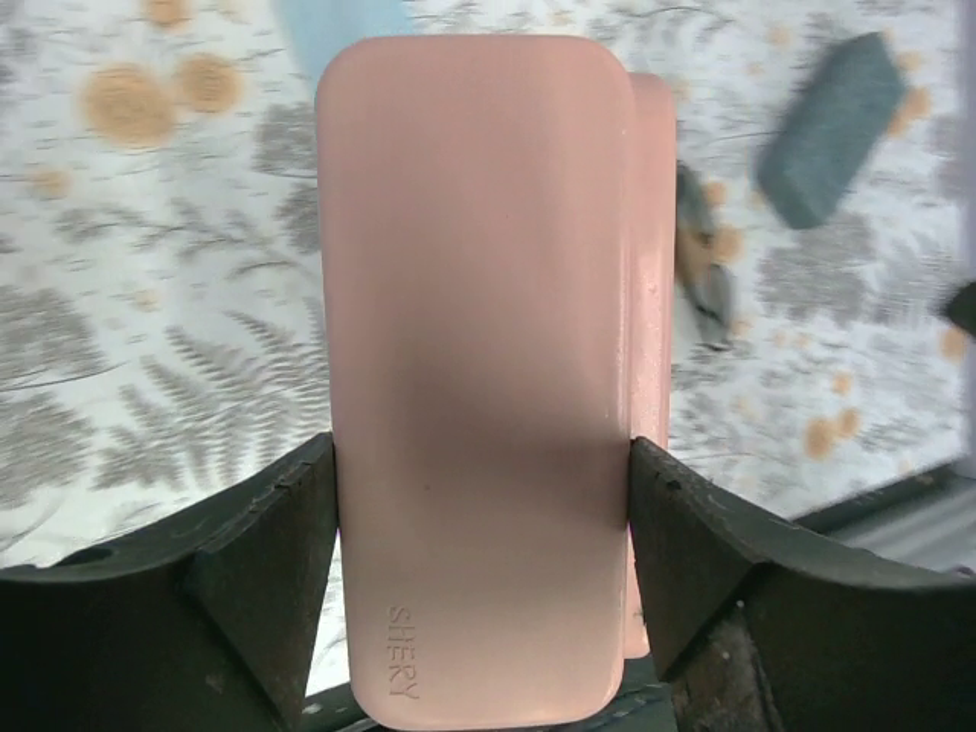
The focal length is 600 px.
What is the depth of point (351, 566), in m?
0.139
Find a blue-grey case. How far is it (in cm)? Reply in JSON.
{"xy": [831, 110], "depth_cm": 45.7}
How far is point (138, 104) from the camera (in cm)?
29.5
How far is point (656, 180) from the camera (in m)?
0.143
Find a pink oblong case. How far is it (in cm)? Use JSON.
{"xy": [481, 336], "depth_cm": 13.0}
